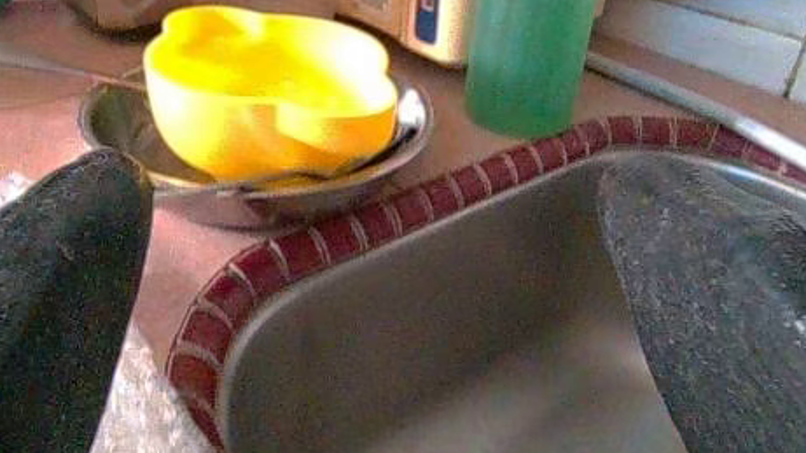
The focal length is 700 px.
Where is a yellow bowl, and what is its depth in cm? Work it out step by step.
Position in the image: (259, 107)
Edge pixels: (149, 91), (396, 91)
Span in pixels = 396 - 149 = 247 px
Real span ≈ 10.1 cm
Distance from the camera = focal length × real span / span in pixels = 700 × 10.1 / 247 = 28.6 cm
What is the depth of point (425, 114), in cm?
33.0
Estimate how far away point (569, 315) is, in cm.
41.2
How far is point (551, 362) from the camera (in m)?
0.411
